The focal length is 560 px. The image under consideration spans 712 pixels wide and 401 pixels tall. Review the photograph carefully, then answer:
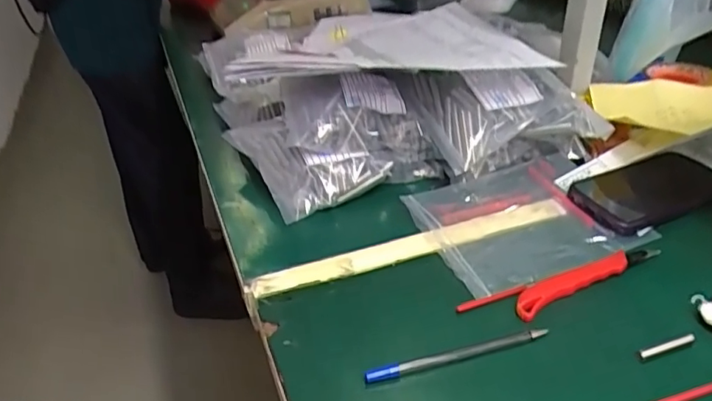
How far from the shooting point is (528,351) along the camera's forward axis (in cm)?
41.3

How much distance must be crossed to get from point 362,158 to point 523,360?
0.946 feet

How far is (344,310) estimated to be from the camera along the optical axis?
456mm

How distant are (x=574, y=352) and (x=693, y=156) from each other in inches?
14.69

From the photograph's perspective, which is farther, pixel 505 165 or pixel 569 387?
pixel 505 165

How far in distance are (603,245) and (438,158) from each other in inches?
7.99

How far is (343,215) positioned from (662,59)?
0.56m

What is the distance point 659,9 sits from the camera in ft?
2.14

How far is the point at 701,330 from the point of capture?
422mm

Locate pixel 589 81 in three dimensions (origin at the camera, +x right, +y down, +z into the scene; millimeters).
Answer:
(301, -154, 720)

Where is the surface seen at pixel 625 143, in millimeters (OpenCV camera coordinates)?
(318, -68, 659)

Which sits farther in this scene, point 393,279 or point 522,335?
point 393,279

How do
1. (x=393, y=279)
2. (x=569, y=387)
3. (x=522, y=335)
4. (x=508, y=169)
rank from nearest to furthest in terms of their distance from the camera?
1. (x=569, y=387)
2. (x=522, y=335)
3. (x=393, y=279)
4. (x=508, y=169)

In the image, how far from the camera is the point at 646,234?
20.83 inches

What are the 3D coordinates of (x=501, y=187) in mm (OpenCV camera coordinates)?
(156, -14, 597)

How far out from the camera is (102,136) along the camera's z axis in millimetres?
2643

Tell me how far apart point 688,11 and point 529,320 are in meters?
0.47

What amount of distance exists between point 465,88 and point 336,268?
26.2 centimetres

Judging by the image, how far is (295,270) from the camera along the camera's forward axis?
19.66 inches

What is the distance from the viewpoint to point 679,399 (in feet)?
1.22

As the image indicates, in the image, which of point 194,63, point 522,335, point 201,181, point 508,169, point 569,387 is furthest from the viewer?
point 201,181

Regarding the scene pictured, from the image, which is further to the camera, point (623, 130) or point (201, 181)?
point (201, 181)

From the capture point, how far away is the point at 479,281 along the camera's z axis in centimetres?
48.6
